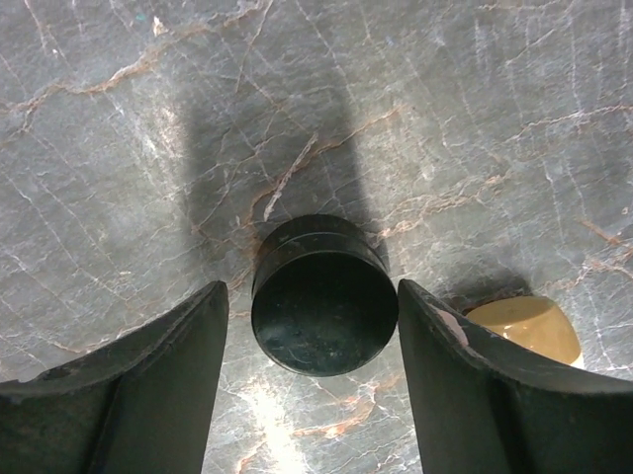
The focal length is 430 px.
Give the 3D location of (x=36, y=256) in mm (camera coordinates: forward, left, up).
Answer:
(146, 97, -7)

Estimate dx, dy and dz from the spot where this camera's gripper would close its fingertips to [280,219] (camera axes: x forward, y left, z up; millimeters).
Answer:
(0, 11, 25)

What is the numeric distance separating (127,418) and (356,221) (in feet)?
0.333

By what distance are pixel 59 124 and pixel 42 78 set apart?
0.014m

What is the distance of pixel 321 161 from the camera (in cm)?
14.3

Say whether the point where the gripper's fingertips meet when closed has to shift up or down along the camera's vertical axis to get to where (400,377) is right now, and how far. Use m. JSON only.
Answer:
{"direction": "down", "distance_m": 0.040}

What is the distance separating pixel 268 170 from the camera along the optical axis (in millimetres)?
143

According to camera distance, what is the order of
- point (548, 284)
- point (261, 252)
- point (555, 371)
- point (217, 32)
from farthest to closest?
1. point (548, 284)
2. point (261, 252)
3. point (217, 32)
4. point (555, 371)

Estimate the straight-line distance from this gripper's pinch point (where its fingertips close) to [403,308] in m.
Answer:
0.033

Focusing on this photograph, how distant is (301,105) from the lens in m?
0.136

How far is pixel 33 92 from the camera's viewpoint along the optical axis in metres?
0.127

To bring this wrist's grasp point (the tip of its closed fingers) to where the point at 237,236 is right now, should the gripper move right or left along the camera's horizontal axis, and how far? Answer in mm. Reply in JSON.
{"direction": "left", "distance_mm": 26}

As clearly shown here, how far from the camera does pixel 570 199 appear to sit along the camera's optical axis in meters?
0.157

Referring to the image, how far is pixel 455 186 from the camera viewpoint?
0.494 feet

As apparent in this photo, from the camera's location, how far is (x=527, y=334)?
15.0cm

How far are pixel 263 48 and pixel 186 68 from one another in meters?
0.024

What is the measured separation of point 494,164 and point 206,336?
0.111 m

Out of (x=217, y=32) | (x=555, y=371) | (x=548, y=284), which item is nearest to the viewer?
(x=555, y=371)

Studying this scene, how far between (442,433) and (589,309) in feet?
0.389

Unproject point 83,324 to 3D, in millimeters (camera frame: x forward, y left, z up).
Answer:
(157, 86, -32)

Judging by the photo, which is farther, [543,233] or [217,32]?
[543,233]

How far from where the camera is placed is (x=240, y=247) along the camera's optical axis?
152mm

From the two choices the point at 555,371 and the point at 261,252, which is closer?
the point at 555,371

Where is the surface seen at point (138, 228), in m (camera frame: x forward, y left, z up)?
(0.146, 0.061, 0.003)

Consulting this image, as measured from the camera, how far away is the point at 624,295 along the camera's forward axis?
6.89 inches

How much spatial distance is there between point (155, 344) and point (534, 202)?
0.447ft

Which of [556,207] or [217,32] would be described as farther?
[556,207]
